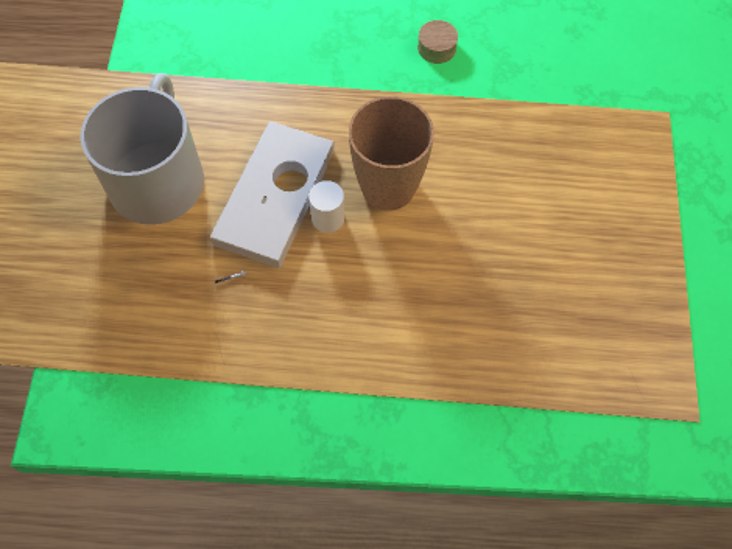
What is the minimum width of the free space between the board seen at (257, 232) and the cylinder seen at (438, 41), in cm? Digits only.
14.0
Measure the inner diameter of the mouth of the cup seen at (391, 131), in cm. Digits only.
6.6
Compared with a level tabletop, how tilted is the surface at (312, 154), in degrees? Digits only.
0
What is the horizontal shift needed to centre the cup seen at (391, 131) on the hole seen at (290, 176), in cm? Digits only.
8.9
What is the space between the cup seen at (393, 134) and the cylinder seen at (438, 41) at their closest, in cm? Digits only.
12.0
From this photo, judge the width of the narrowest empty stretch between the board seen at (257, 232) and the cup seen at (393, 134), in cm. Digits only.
3.2
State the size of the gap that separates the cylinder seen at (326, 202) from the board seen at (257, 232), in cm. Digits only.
0.6
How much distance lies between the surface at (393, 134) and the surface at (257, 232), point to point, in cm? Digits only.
14.7
